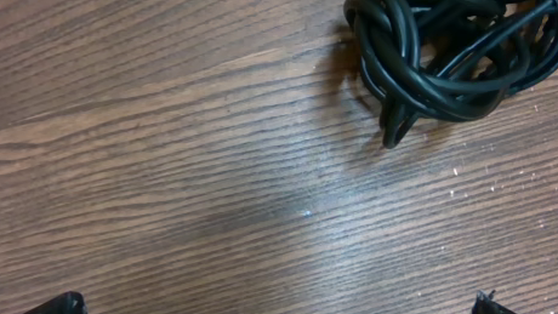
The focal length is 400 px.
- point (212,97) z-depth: 19.9 cm.
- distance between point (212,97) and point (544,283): 18.4 cm.
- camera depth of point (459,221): 18.8 cm.
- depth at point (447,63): 17.5 cm.
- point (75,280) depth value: 18.6 cm.
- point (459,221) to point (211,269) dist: 12.1 cm.
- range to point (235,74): 20.1 cm.
